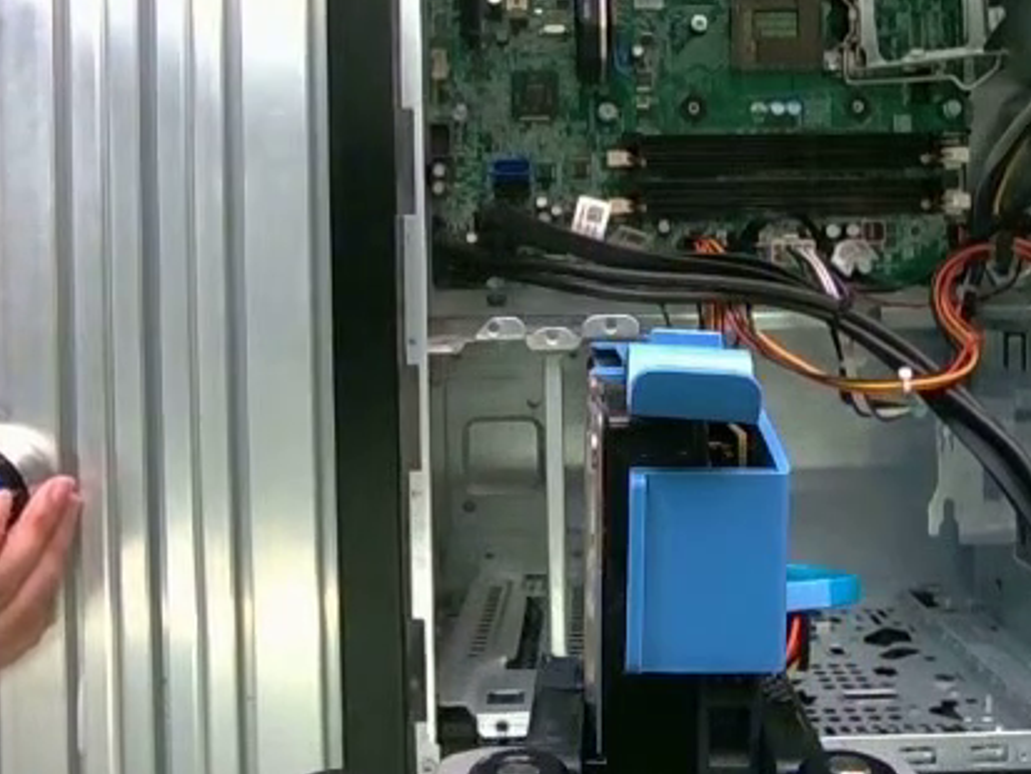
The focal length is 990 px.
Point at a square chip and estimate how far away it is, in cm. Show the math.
Pixel: (775, 18)
Endpoints: (732, 27), (822, 27)
Size in the image = 822 - 732 = 90 px
True size: about 4.1 cm
Distance from the camera = focal length * true size / size in the image = 990 * 4.1 / 90 = 45.1 cm
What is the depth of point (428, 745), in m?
0.294
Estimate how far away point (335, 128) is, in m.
0.286
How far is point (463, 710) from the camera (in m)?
0.305
